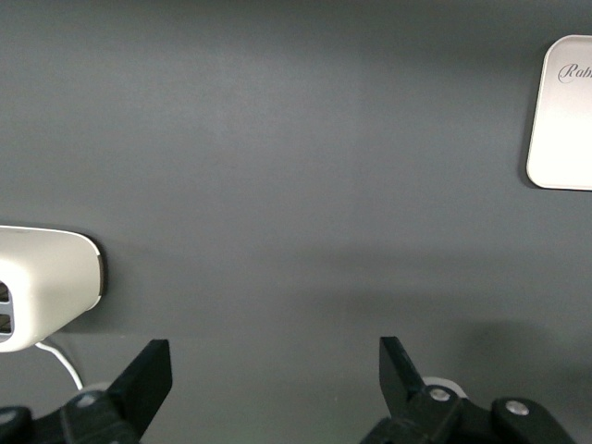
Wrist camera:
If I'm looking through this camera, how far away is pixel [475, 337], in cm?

Pixel [475, 337] sits about 61.0 cm away.

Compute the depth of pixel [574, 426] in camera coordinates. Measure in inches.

The camera is 25.0 in from pixel [574, 426].

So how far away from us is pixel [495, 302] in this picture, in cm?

59.9 cm from the camera.

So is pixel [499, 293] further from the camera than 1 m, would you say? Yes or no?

no

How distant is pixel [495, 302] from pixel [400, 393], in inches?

It's about 22.4 in.

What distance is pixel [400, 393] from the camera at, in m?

I'd estimate 0.120 m.

